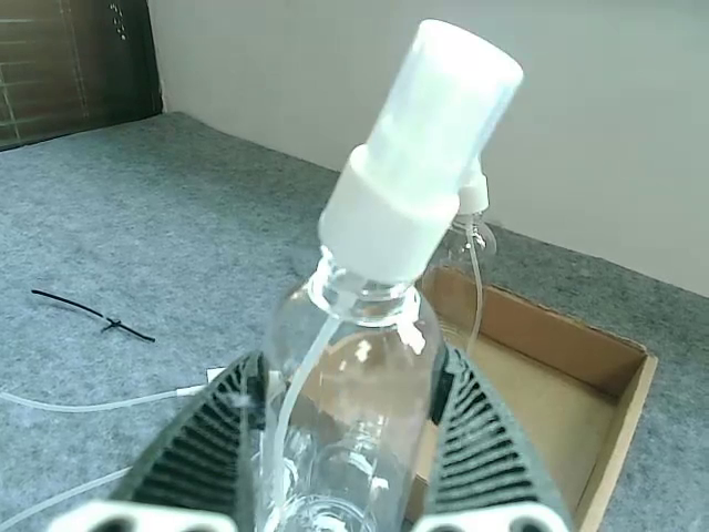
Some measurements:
* **closer to camera (the surface at (x=608, y=89) vs the surface at (x=146, y=466)):** The surface at (x=146, y=466)
* **the surface at (x=176, y=399) camera distance:** 0.294 m
* **distance the surface at (x=119, y=228) to the surface at (x=146, y=466):** 0.421 m
* **depth reading for the surface at (x=515, y=247):** 0.467 m
* **the surface at (x=540, y=239) camera depth:** 0.482 m
* **the surface at (x=339, y=65) compared to the surface at (x=119, y=228), nearer:** The surface at (x=119, y=228)
